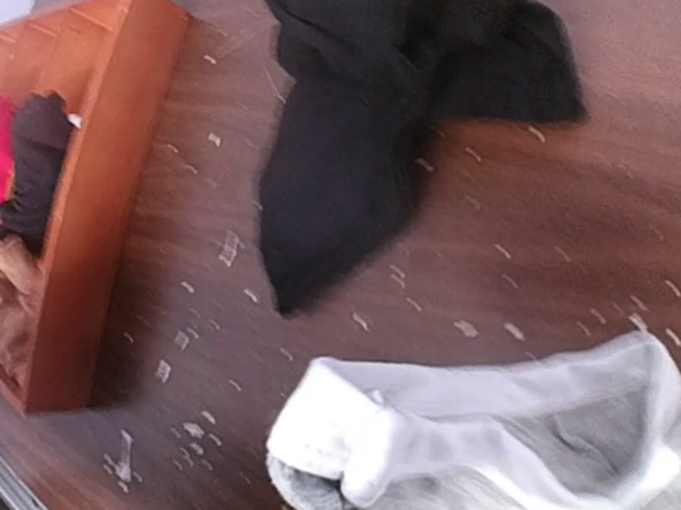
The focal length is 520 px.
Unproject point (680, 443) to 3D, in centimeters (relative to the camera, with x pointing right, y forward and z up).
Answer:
(10.8, 13.2, -5.9)

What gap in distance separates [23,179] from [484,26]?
0.27 m

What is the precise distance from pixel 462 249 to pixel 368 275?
0.138 ft

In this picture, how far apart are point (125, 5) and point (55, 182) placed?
113 mm

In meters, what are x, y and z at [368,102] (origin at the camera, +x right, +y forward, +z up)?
(0.012, 0.204, 0.062)

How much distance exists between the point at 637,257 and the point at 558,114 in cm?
6.0

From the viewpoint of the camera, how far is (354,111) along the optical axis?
207 mm

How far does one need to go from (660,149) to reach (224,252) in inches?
8.06

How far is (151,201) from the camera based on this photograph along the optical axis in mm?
293

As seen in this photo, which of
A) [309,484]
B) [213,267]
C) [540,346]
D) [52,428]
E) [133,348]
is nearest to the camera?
[309,484]

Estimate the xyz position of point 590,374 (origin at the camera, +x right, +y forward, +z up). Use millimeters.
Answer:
(81, 152, -38)

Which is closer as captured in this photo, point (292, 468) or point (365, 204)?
point (292, 468)

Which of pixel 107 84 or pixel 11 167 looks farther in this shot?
pixel 11 167

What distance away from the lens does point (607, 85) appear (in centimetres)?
17.7

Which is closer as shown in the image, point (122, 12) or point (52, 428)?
point (122, 12)

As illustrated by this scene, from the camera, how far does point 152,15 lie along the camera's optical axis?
0.28 meters

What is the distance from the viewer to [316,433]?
9.3 cm

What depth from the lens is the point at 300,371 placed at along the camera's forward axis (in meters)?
0.23

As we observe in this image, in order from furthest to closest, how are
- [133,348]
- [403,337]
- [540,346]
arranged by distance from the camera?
1. [133,348]
2. [403,337]
3. [540,346]

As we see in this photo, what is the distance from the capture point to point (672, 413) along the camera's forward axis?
0.14 meters

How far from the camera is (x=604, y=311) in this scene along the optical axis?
169 millimetres

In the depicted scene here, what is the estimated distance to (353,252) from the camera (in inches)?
8.43

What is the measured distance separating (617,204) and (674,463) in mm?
93
